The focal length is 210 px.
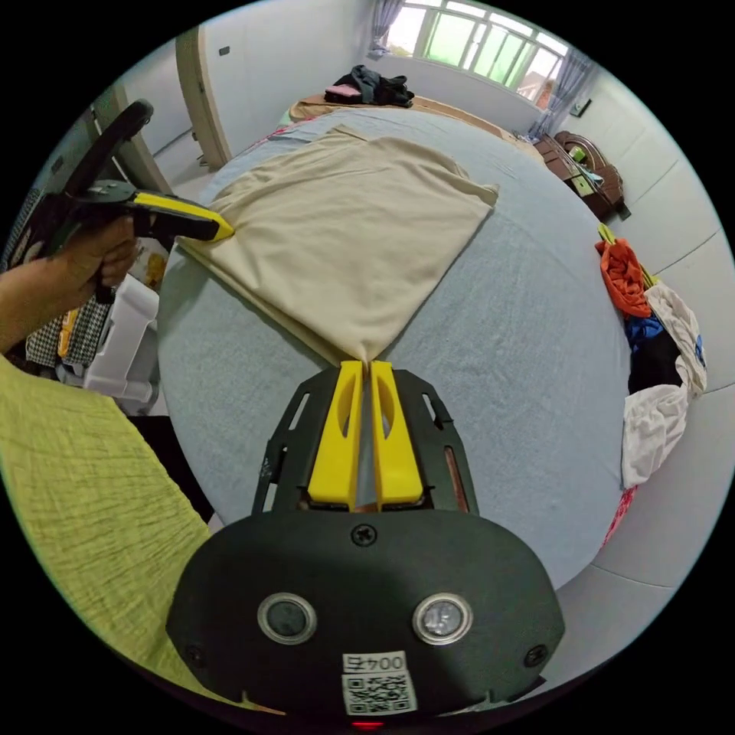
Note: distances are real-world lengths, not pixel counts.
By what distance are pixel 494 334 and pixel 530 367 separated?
9.7cm

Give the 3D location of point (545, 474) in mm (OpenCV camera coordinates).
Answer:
(325, 185, 290)

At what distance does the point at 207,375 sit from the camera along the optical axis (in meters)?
0.253

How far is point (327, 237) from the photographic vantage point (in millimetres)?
295

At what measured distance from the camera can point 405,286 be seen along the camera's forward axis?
0.299 metres

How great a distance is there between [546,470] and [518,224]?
0.576m

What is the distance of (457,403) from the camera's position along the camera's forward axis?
0.958 feet

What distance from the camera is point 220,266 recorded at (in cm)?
26.8

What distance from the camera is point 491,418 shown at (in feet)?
0.966

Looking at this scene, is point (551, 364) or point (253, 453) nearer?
point (253, 453)

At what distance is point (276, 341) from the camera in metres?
0.274

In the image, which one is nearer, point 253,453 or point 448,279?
point 253,453

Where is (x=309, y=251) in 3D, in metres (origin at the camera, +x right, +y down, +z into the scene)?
(-0.091, -0.185, 0.288)

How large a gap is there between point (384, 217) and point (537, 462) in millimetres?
505

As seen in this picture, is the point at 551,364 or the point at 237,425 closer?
the point at 237,425

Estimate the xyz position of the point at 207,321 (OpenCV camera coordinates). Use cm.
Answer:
(-24.7, -8.0, 26.7)

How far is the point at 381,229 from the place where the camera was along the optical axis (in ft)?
1.010

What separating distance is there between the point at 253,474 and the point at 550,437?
489mm

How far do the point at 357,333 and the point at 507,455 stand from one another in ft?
0.979

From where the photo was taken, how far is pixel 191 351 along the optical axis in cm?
25.6

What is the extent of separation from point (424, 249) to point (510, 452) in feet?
1.174
